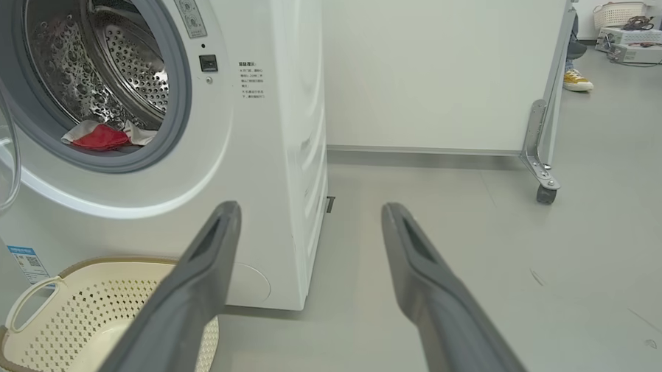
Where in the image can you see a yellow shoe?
(576, 82)

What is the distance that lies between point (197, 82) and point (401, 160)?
2.901ft

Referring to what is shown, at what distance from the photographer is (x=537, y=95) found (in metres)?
1.07

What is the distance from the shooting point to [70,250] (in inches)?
24.97

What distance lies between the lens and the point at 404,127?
1129 millimetres

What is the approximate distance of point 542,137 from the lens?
1092 mm

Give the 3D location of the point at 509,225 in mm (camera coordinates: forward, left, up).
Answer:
(919, -436, -99)

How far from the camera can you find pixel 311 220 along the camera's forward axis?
72.9cm

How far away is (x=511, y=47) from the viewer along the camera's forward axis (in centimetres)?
102.0

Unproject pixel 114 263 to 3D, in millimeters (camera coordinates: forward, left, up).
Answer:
(612, 393, -140)

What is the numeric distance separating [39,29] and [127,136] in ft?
0.71

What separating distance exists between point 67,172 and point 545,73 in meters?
1.17

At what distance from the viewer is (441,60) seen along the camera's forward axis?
1040 mm

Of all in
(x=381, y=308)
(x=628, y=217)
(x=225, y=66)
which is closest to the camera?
(x=225, y=66)

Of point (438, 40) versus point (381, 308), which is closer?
point (381, 308)

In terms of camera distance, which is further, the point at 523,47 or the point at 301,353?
the point at 523,47

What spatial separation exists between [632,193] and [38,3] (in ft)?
4.60

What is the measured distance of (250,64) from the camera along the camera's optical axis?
0.46m
